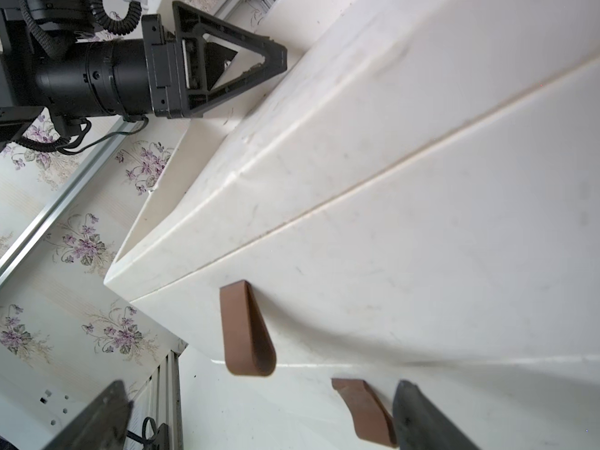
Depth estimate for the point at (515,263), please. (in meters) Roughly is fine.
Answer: Approximately 0.07 m.
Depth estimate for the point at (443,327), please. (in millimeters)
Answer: The camera is 96 mm from the point at (443,327).
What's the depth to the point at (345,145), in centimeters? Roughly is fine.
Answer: Estimated at 7 cm.
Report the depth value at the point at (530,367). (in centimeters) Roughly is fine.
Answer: Around 10 cm.
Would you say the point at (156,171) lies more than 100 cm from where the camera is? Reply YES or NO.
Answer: NO
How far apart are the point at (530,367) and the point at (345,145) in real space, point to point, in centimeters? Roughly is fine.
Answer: Roughly 8 cm in a straight line.
